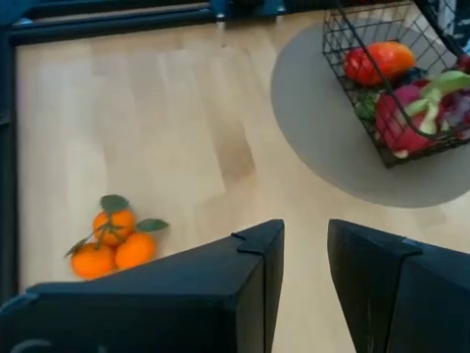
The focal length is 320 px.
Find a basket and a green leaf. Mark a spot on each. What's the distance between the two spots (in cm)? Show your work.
Basket: pixel (455, 38), depth ≈ 61.4 cm
Green leaf: pixel (151, 225), depth ≈ 36.8 cm
Offset in the image plane ≈ 59.4 cm
Depth offset = 61.4 - 36.8 = 24.6 cm
Total distance = sqrt(offset in the image plane^2 + depth offset^2) = sqrt(59.4^2 + 24.6^2) = 64.3 cm
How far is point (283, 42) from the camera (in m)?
0.56
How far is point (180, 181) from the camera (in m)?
0.42
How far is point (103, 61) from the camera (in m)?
0.50
